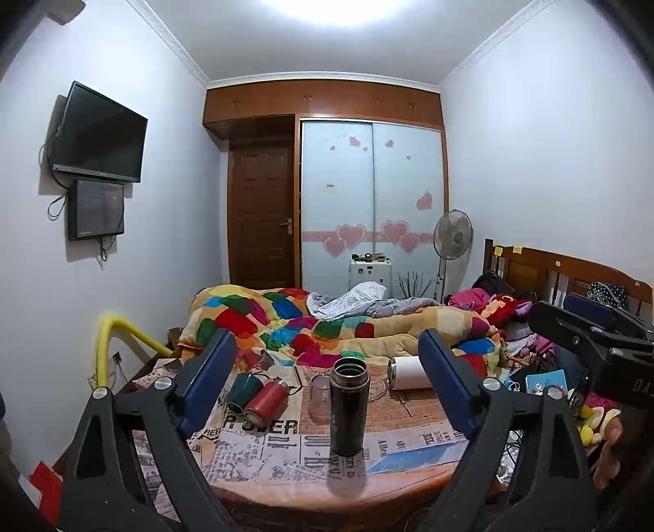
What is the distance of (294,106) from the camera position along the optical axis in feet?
7.011

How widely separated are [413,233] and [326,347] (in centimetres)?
182.5

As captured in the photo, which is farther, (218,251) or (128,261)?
(218,251)

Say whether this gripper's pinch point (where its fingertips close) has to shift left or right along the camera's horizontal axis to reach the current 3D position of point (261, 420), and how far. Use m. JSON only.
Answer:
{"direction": "left", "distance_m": 0.131}

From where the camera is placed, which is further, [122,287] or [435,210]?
[435,210]

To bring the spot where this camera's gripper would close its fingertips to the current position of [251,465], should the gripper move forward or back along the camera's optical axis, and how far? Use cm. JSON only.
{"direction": "forward", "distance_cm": 20.4}

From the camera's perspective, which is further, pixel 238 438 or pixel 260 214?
pixel 260 214

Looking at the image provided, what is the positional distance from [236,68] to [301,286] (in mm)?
2352

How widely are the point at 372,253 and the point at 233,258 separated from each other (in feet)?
5.835

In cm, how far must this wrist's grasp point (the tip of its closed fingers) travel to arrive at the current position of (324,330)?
96.5

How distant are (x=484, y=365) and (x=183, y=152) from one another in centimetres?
256.4

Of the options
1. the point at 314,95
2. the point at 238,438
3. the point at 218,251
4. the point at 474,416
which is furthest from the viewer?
the point at 218,251

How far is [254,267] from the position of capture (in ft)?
10.071

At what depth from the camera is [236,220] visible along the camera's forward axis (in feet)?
9.726

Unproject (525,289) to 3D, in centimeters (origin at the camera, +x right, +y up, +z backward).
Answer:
(125.3, -15.9, -122.3)

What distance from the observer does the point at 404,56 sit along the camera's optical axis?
5.306 ft

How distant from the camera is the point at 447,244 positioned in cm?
191.1

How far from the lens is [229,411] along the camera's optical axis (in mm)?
477

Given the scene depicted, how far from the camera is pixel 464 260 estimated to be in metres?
2.119

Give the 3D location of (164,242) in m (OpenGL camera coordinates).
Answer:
(-1.284, 0.169, -1.679)

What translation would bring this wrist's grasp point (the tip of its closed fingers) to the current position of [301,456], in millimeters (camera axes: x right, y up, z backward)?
(-49, -324, -238)

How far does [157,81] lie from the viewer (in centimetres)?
114.9

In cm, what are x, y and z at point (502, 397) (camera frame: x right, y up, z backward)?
(6.7, -5.1, -6.9)

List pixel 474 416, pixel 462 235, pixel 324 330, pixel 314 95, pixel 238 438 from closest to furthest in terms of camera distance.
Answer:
pixel 474 416 → pixel 238 438 → pixel 324 330 → pixel 462 235 → pixel 314 95

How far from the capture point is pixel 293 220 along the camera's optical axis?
2.349 metres

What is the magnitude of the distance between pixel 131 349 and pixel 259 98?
8.147ft

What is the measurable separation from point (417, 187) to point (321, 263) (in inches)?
48.71
